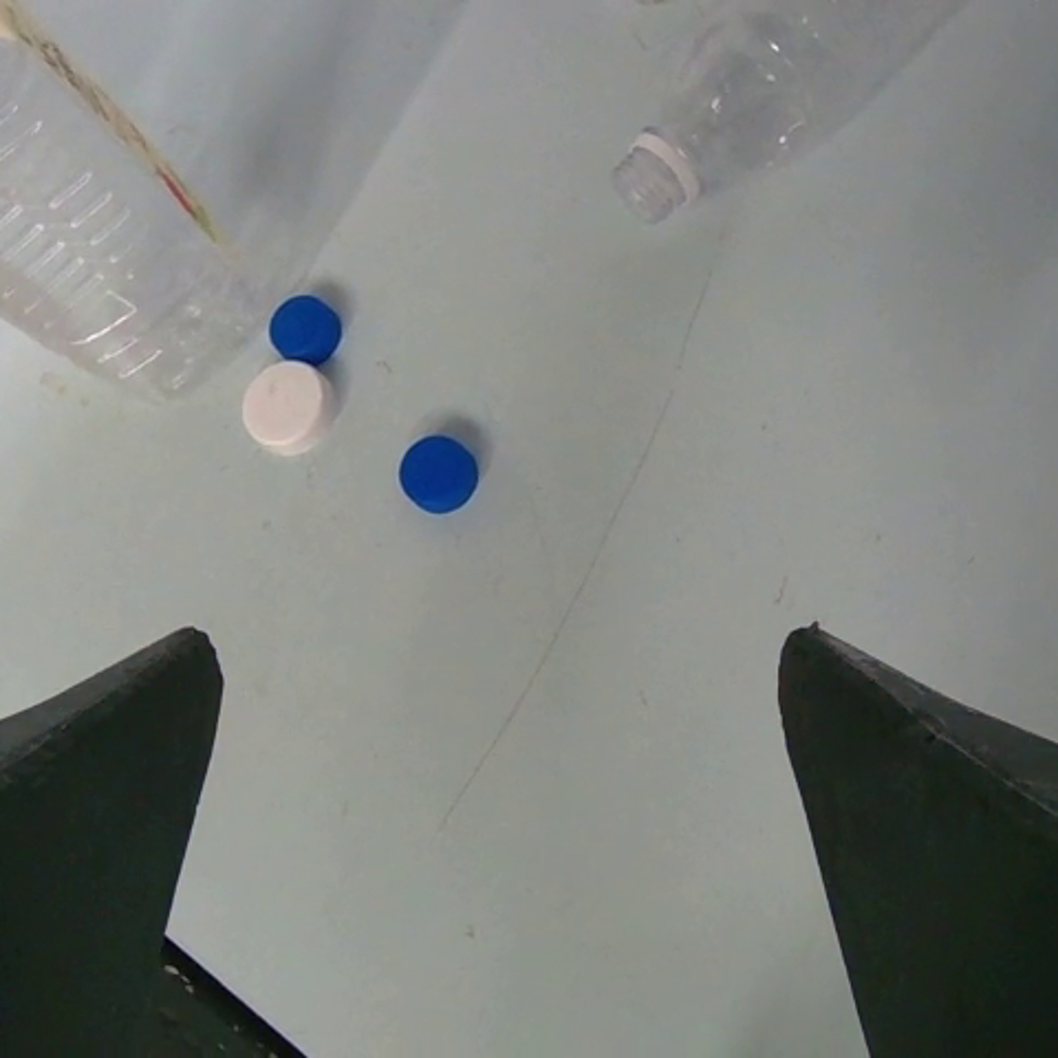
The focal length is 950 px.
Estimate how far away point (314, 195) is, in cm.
44.4
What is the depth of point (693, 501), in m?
0.36
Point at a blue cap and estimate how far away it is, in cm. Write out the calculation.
Pixel: (307, 325)
Edges: (270, 330), (340, 330)
Span in pixels = 340 - 270 = 70 px
Physical span ~ 3.2 cm
Distance from the camera = focal length * physical span / span in pixels = 950 * 3.2 / 70 = 43.4 cm
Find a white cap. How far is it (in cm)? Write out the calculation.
Pixel: (294, 395)
Edges: (256, 441), (323, 374)
Span in pixels = sqrt((323 - 256)**2 + (441 - 374)**2) = 95 px
Physical span ~ 4.1 cm
Distance from the camera = focal length * physical span / span in pixels = 950 * 4.1 / 95 = 41.0 cm
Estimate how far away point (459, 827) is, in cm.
35.0
